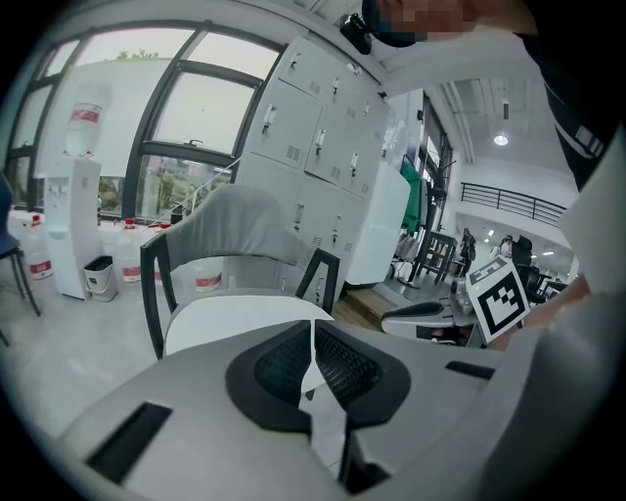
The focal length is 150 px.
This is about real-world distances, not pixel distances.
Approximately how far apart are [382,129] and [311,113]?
694mm

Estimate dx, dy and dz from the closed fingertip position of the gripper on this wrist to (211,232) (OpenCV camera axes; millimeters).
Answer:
(-364, -109, 348)

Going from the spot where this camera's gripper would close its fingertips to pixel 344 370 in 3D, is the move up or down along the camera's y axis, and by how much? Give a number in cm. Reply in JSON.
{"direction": "down", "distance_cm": 1.8}

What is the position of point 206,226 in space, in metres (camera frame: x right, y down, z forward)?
(-0.362, -0.074, 0.438)

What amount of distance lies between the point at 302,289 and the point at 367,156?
1.033 m

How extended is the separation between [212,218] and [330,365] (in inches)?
21.65

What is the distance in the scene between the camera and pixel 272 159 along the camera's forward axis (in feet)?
2.183

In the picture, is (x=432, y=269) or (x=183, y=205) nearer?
(x=183, y=205)

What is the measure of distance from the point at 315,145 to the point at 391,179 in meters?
0.729

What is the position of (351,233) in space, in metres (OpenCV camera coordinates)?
(0.291, -0.114, 1.111)

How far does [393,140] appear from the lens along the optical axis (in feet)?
3.633

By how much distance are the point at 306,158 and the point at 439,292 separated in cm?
229.6

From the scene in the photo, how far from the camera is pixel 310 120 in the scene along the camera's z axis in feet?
2.246

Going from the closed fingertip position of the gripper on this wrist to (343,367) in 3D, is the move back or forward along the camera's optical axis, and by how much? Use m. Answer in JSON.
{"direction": "back", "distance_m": 0.038}

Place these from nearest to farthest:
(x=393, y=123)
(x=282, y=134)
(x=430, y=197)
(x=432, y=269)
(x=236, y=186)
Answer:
1. (x=236, y=186)
2. (x=282, y=134)
3. (x=393, y=123)
4. (x=430, y=197)
5. (x=432, y=269)

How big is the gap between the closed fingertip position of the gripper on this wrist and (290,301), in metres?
0.392

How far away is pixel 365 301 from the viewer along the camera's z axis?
46.98 inches

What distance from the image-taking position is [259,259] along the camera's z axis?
2.632 ft

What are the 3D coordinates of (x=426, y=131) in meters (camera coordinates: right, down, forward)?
(3.013, -3.109, 2.742)

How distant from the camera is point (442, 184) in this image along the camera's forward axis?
1.327 metres

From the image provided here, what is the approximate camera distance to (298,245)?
0.588 m

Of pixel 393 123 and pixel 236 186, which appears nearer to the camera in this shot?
pixel 236 186

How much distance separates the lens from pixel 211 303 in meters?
0.347

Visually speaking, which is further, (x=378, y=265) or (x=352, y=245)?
(x=378, y=265)

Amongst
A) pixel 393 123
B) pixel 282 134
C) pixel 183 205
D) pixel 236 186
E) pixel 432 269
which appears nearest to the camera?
pixel 236 186

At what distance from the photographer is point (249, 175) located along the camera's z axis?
64.1 cm

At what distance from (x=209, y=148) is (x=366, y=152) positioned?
52.40 inches
